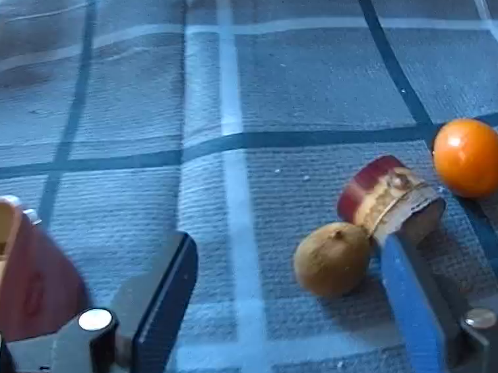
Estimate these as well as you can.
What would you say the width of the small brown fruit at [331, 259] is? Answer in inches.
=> My estimate is 1 inch.
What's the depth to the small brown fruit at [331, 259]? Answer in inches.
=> Looks like 5 inches.
